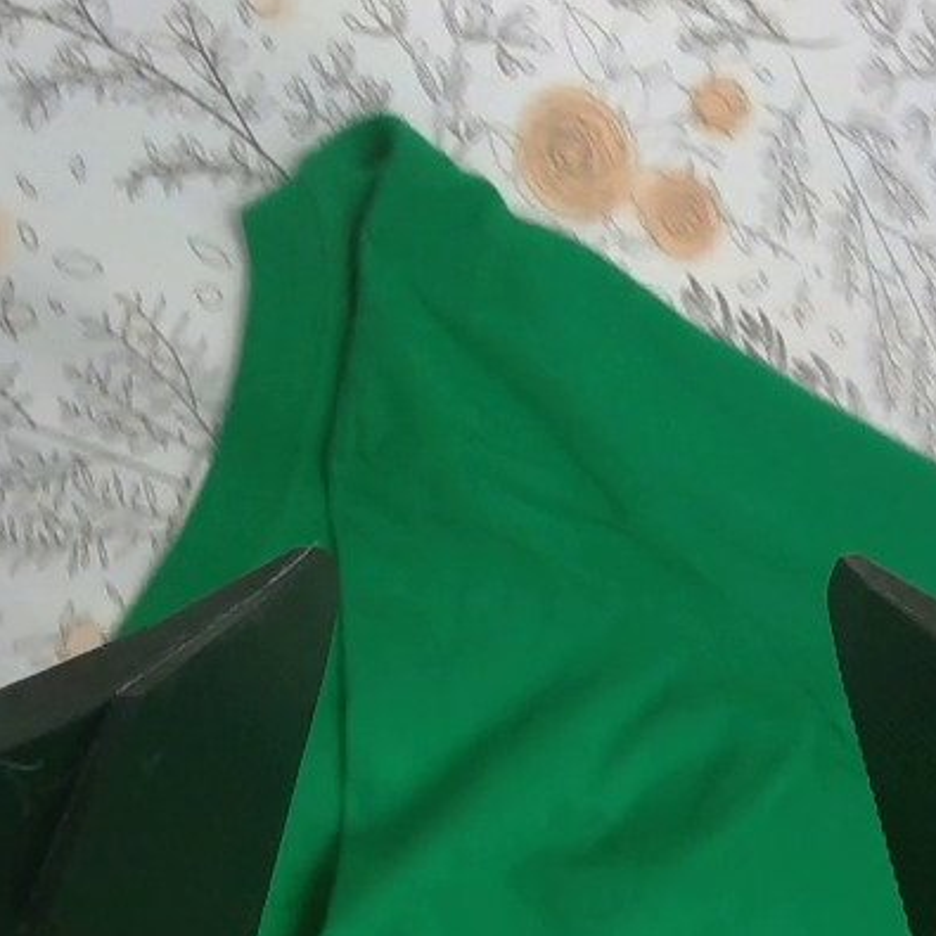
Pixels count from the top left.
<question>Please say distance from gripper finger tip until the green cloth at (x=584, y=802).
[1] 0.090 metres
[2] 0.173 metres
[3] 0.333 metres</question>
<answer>[2] 0.173 metres</answer>
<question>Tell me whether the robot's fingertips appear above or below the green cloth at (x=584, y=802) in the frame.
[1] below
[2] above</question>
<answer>[2] above</answer>
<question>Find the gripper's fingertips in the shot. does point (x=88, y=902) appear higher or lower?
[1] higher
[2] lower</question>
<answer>[2] lower</answer>
